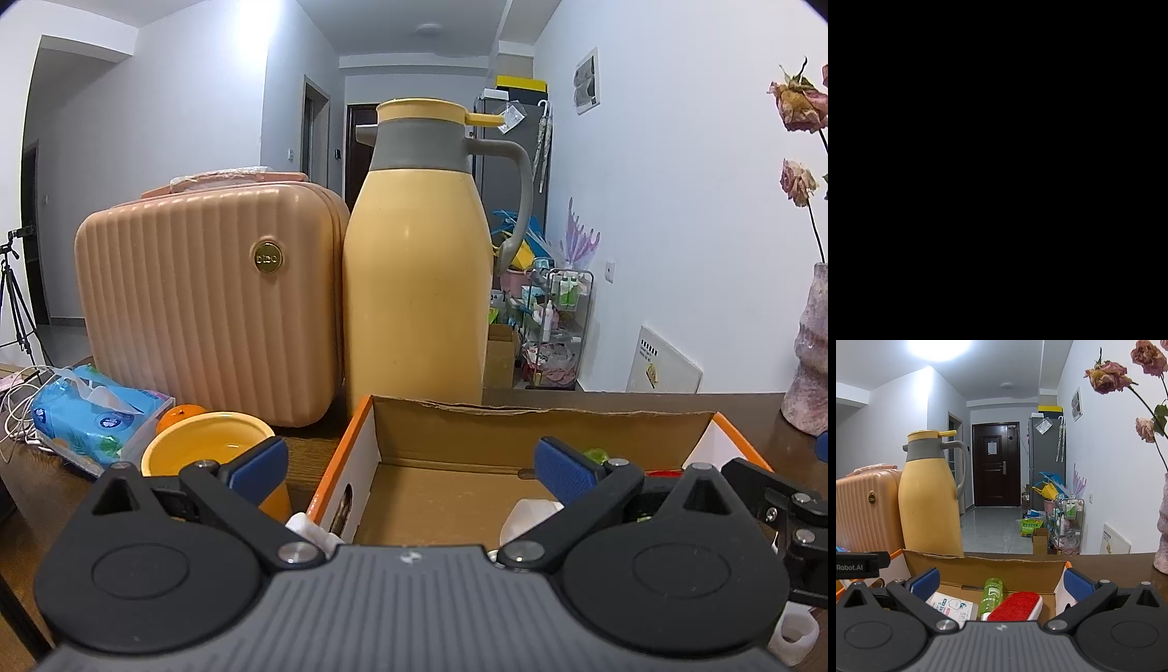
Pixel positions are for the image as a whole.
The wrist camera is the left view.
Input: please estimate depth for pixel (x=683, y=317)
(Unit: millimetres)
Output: Maybe 1015mm.
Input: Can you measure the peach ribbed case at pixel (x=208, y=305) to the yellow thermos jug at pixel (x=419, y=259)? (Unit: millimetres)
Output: It's about 190mm.
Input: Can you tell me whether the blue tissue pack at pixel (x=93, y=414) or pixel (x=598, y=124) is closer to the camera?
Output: The blue tissue pack at pixel (x=93, y=414) is the nearer one.
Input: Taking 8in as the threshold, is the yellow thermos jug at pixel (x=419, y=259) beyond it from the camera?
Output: yes
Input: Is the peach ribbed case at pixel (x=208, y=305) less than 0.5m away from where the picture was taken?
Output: yes
